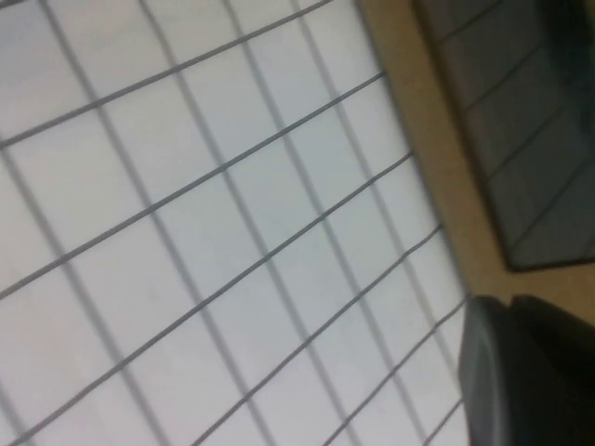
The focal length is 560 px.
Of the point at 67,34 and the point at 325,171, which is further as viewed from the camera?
the point at 325,171

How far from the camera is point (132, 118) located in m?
0.25

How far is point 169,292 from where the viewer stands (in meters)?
0.25

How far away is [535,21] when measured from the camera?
0.847 feet

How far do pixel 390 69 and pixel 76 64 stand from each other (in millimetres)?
165

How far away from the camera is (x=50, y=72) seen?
236 mm

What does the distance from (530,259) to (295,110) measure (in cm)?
15.0

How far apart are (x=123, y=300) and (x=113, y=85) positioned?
0.10 m

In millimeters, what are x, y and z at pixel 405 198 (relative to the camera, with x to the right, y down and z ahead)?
(70, -19, 338)

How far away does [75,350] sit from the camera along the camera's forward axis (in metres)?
0.23

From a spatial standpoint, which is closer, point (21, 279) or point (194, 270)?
point (21, 279)

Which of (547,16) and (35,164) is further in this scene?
(547,16)

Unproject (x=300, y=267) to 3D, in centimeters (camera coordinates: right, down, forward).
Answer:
(0.6, 2.0, 29.0)

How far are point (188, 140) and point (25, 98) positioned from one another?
0.230ft

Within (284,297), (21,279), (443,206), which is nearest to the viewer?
(21,279)

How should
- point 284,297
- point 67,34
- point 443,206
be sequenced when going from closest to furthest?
point 67,34, point 284,297, point 443,206

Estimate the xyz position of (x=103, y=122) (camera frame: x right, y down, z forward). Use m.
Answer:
(-0.081, -0.047, 0.245)

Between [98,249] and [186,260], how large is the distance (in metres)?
0.04

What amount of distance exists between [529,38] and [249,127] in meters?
0.14

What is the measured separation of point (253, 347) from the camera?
26.9cm

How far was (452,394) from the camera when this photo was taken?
34.0cm

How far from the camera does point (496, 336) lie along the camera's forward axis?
0.08 metres

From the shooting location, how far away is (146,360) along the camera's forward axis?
0.24 metres
